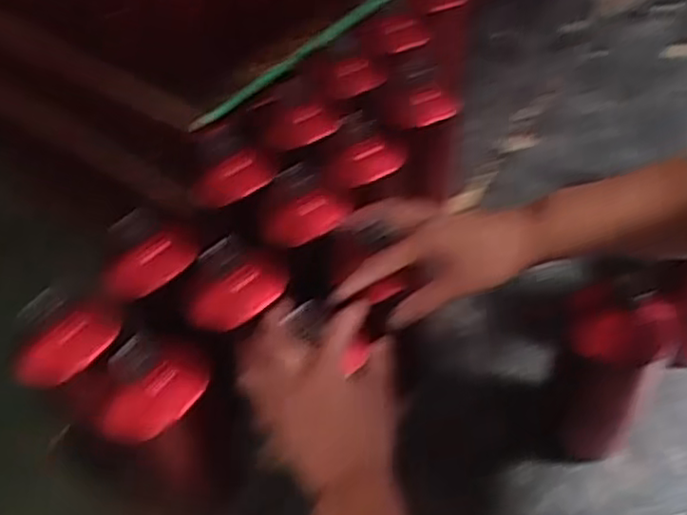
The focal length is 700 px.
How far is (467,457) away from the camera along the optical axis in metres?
0.634

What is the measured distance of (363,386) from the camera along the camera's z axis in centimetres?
48.2

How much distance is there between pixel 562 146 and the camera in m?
0.913

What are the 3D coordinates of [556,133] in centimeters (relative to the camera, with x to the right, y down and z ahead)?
(28.4, -16.6, 93.0)

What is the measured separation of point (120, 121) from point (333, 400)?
2.882 ft

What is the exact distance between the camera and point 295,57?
3.585 ft

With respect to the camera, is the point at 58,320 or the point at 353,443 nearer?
the point at 353,443

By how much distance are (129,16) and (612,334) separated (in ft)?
2.759

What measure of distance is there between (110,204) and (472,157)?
846 mm

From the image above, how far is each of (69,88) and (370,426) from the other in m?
0.930

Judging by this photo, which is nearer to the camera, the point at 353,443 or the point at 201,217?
the point at 353,443

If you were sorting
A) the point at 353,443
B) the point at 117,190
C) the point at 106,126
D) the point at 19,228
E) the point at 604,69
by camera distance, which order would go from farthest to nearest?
1. the point at 19,228
2. the point at 117,190
3. the point at 106,126
4. the point at 604,69
5. the point at 353,443

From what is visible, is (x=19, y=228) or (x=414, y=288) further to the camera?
(x=19, y=228)

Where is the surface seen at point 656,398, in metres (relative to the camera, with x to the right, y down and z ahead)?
(0.298, 0.135, 0.664)

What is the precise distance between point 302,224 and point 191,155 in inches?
24.62

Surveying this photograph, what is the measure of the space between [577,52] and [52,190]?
1053mm

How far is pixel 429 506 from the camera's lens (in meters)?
0.613

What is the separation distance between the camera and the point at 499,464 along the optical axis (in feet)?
2.067

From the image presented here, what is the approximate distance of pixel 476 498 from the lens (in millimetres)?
616

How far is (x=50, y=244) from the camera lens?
165.4cm

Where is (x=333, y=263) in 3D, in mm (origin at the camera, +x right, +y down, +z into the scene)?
(-9, 5, 569)

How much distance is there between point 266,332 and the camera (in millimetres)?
527

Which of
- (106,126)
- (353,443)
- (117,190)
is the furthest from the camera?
(117,190)
